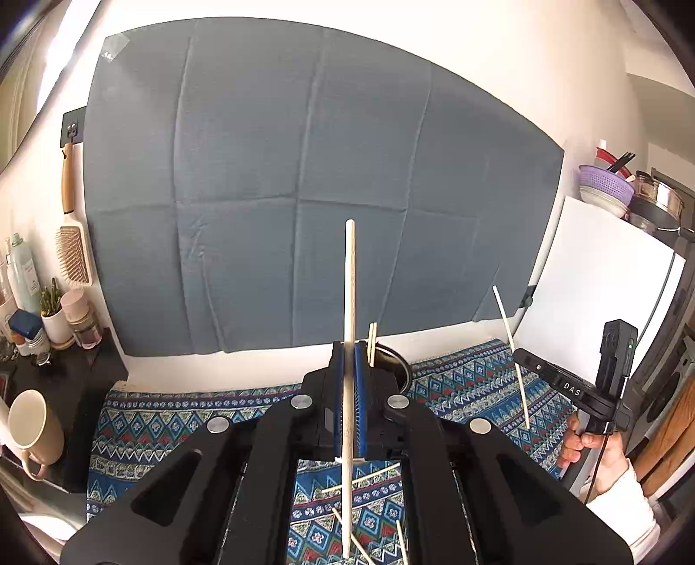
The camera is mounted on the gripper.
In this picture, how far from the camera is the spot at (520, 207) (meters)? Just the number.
0.600
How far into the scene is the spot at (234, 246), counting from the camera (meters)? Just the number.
0.408
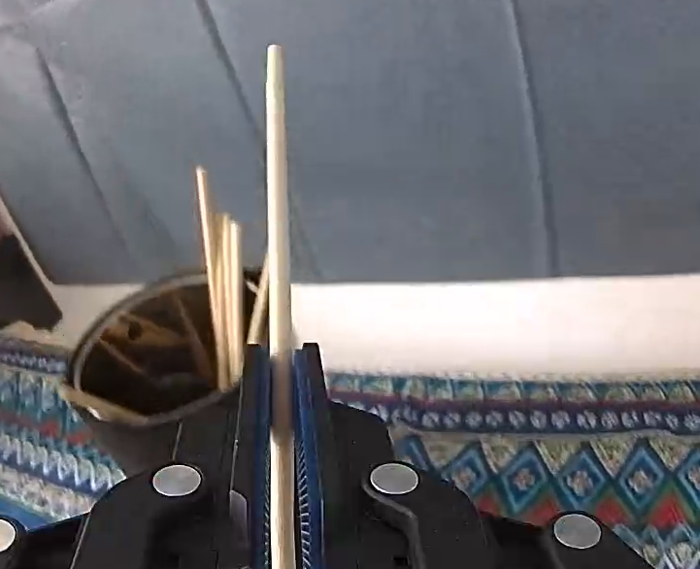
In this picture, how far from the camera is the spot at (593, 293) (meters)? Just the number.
0.441
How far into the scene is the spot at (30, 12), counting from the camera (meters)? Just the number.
0.430
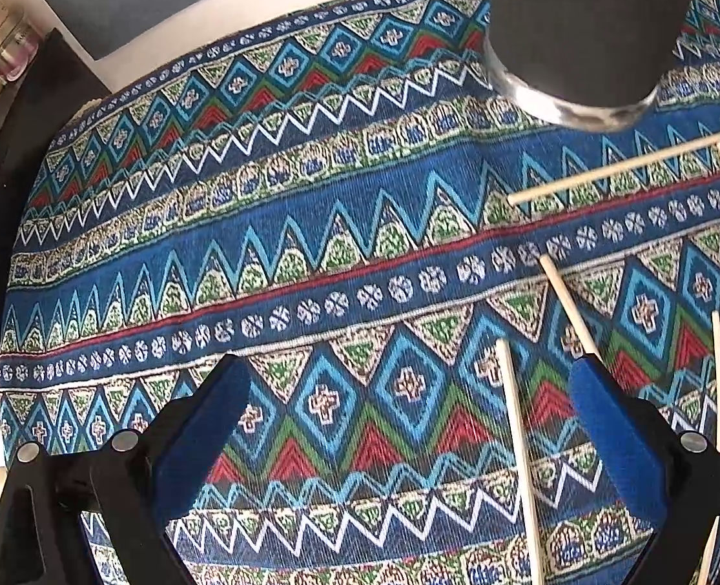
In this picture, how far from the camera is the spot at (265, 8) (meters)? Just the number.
0.325
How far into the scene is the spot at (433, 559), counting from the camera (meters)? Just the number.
0.137
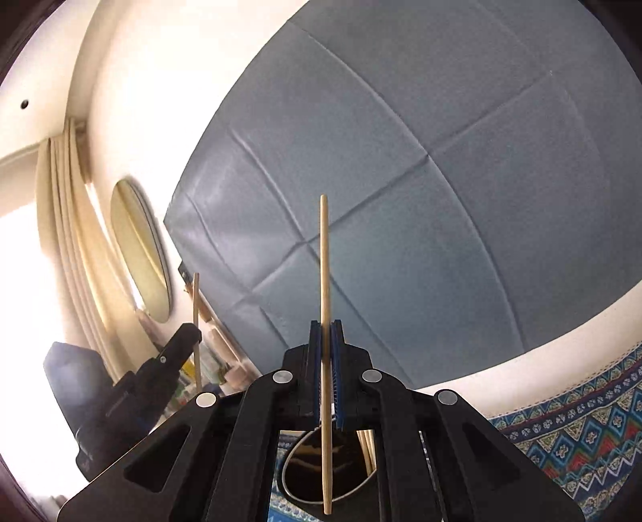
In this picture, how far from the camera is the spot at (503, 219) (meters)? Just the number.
0.219
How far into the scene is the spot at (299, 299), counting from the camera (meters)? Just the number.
0.419
